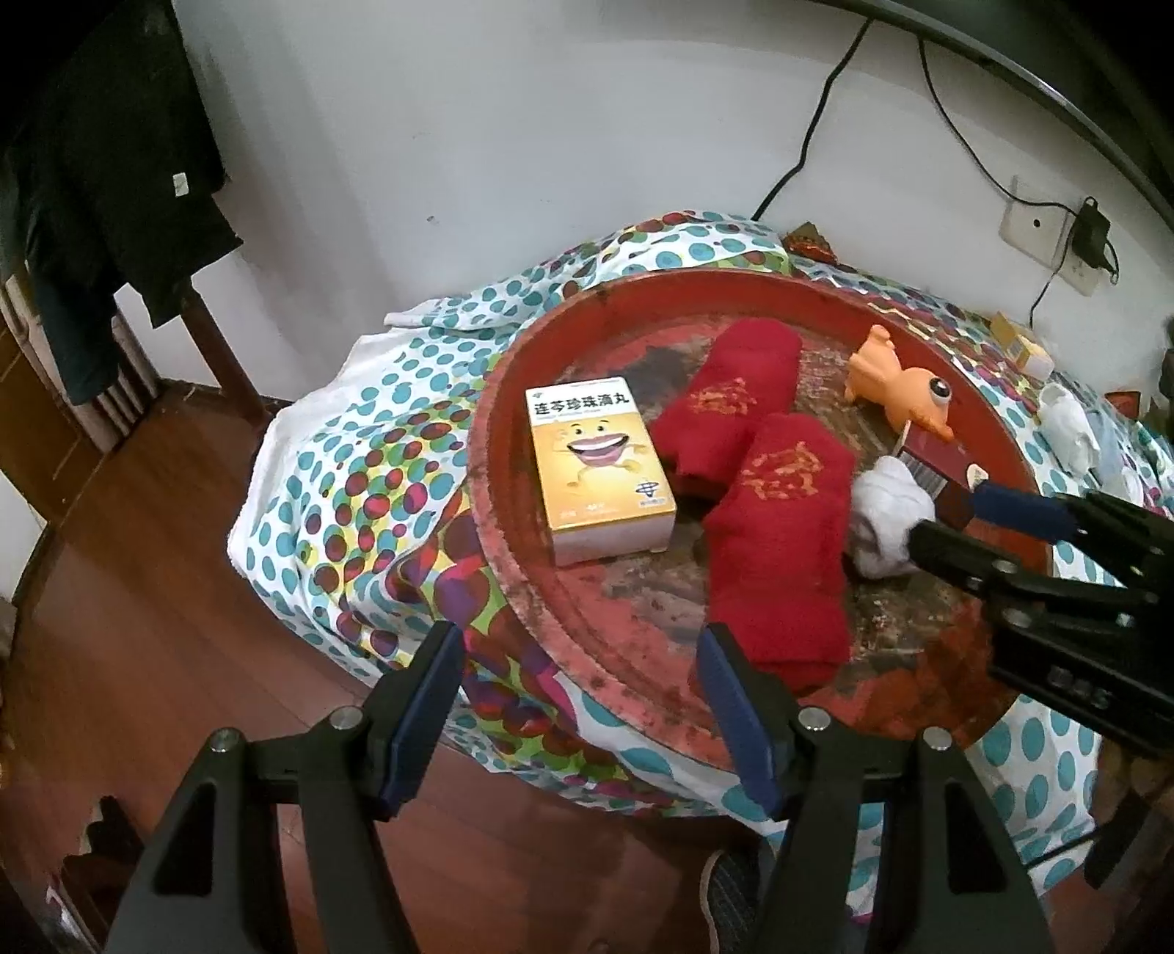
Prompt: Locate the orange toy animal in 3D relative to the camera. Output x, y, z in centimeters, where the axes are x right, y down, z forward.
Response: [19.0, -6.2, 19.7]

